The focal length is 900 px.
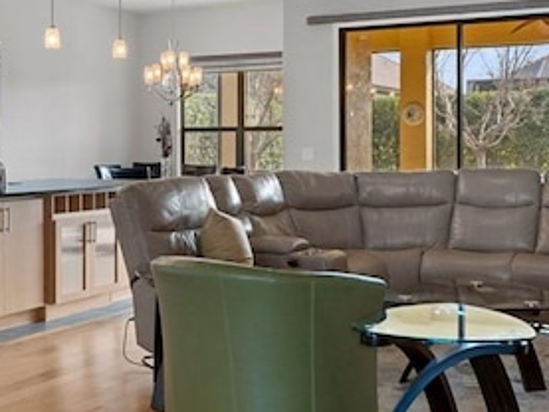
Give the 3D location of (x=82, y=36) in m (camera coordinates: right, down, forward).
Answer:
(-2.38, -2.10, 10.99)

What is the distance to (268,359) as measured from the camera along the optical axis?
2975 millimetres

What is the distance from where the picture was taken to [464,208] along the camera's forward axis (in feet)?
20.6

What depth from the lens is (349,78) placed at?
8433mm

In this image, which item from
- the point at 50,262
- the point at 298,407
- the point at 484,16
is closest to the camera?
the point at 298,407

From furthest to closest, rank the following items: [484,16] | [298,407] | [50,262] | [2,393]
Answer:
[484,16], [50,262], [2,393], [298,407]

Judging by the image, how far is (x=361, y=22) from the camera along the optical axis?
8090mm

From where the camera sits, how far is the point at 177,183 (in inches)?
194

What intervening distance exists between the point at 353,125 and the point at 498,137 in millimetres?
1313

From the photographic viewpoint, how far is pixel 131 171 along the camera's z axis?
1102 centimetres

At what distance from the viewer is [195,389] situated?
3.16m

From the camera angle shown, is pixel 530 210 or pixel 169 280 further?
pixel 530 210

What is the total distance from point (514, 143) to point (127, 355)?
440cm

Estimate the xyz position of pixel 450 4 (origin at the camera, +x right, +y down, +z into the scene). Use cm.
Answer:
(151, -172, 771)

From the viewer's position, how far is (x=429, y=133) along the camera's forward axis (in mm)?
8372

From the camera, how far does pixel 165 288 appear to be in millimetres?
3193

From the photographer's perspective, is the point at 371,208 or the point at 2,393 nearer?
the point at 2,393

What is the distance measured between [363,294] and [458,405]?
1.20 metres

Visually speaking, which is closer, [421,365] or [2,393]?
[421,365]

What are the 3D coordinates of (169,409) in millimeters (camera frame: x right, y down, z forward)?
(-386, 740, 3330)

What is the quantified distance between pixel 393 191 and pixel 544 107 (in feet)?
7.06

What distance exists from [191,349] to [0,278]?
2750 millimetres

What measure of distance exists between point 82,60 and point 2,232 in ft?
19.2
